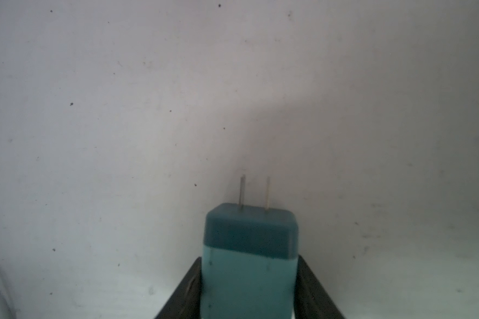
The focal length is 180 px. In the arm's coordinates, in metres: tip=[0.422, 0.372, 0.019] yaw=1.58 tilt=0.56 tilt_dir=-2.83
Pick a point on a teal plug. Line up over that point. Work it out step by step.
Teal plug: at (250, 234)
Going straight down, the gripper lands at: (247, 265)
Offset right in the picture ≈ 0.005 m
Offset up in the picture ≈ 0.020 m
Picture right, in the arm's axes = (cos(yaw), sin(yaw)) = (cos(1.58), sin(1.58)) = (-0.009, 1.000)
Picture up, in the arm's axes = (-sin(yaw), cos(yaw)) = (-1.000, -0.009)
Move = offset right · picture right + offset up · picture up = 0.005 · (-0.009, 1.000) + 0.020 · (-1.000, -0.009) = (-0.020, 0.005) m
New position = tip + move = (0.422, 0.372) + (-0.020, 0.005) = (0.402, 0.377) m
Length of the move = √((-0.020)² + 0.005²) = 0.021 m
Lined up before moving (within 0.02 m)? 0.021 ≥ 0.02, so no
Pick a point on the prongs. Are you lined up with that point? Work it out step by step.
Prongs: at (242, 192)
Going straight down, the gripper lands at: (247, 265)
Offset right in the picture ≈ -0.004 m
Offset up in the picture ≈ 0.034 m
Picture right, in the arm's axes = (cos(yaw), sin(yaw)) = (cos(1.58), sin(1.58)) = (-0.009, 1.000)
Picture up, in the arm's axes = (-sin(yaw), cos(yaw)) = (-1.000, -0.009)
Move = offset right · picture right + offset up · picture up = -0.004 · (-0.009, 1.000) + 0.034 · (-1.000, -0.009) = (-0.034, -0.004) m
New position = tip + move = (0.422, 0.372) + (-0.034, -0.004) = (0.388, 0.368) m
Length of the move = √((-0.034)² + (-0.004)²) = 0.034 m
Lined up (within 0.02 m)? 0.034 ≥ 0.02, so no
